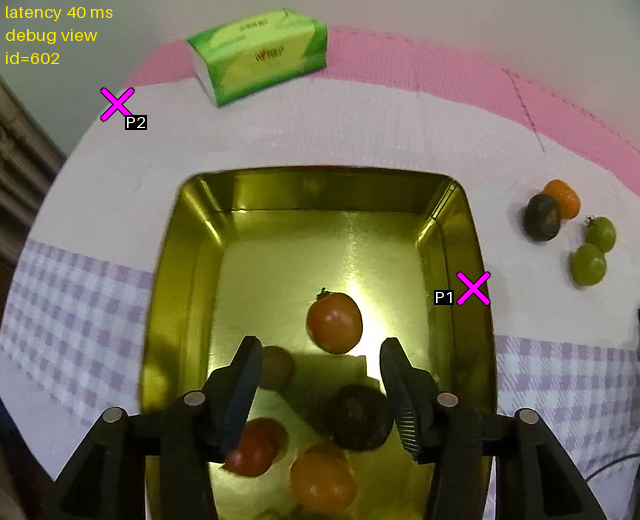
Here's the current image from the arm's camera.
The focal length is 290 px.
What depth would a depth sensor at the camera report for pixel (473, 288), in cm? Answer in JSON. {"value_cm": 14.3}
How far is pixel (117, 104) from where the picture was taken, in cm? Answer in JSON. {"value_cm": 28.1}
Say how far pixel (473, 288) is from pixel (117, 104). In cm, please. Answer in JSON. {"value_cm": 45.1}
